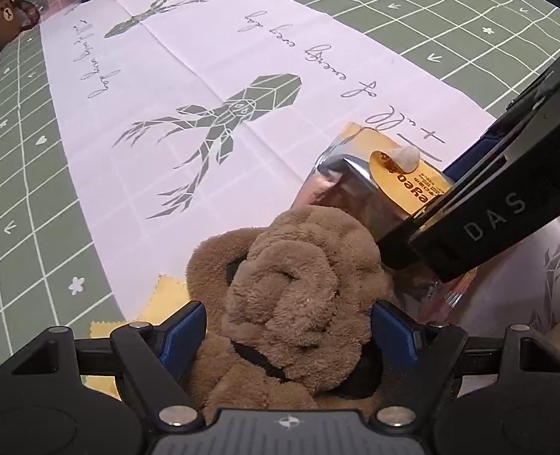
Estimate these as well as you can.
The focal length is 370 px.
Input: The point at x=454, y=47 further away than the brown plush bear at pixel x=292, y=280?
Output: Yes
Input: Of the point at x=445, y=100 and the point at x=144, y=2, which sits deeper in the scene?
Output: Between the point at x=445, y=100 and the point at x=144, y=2, the greater distance from the camera belongs to the point at x=144, y=2.
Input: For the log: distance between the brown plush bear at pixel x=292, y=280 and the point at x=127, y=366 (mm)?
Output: The vector from the brown plush bear at pixel x=292, y=280 to the point at x=127, y=366 has a length of 83 millimetres.
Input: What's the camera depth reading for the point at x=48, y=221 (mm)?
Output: The depth of the point at x=48, y=221 is 261 millimetres.
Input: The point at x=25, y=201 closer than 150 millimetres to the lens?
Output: No
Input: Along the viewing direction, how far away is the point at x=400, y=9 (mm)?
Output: The point at x=400, y=9 sits 343 millimetres from the camera.
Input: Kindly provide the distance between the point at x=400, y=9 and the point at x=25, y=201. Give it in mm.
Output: Straight-line distance, the point at x=400, y=9 to the point at x=25, y=201: 428 millimetres.
